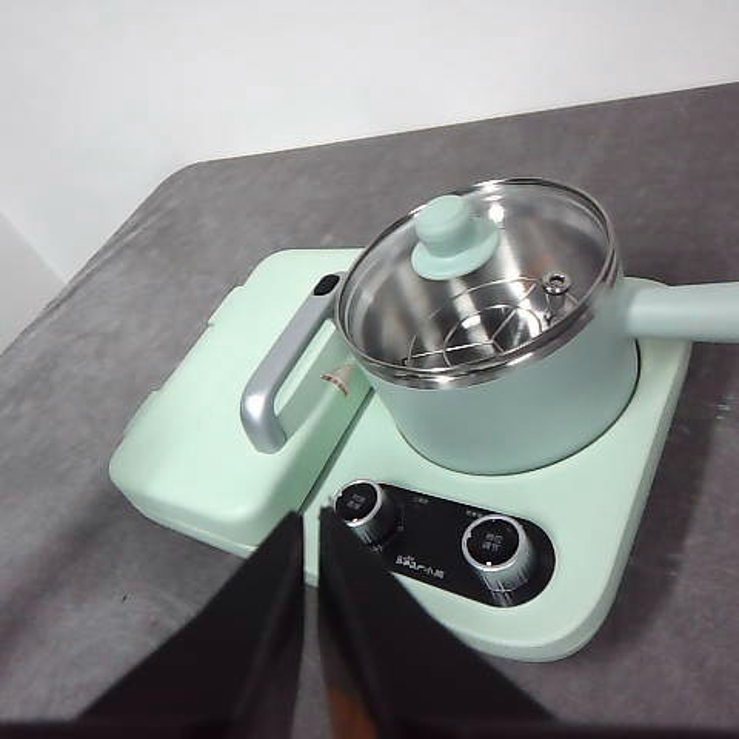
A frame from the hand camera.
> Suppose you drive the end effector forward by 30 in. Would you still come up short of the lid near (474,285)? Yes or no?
no
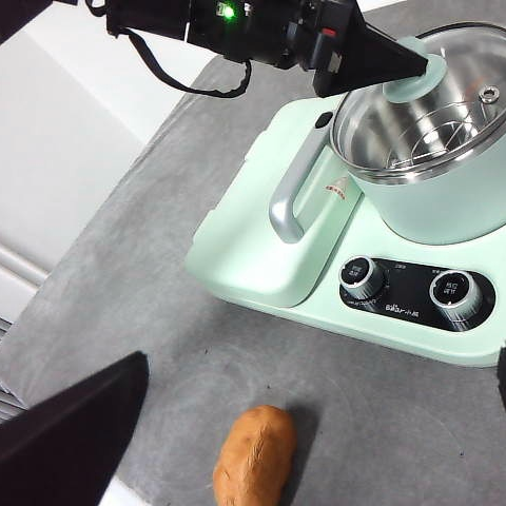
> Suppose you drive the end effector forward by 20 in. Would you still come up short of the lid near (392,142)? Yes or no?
no
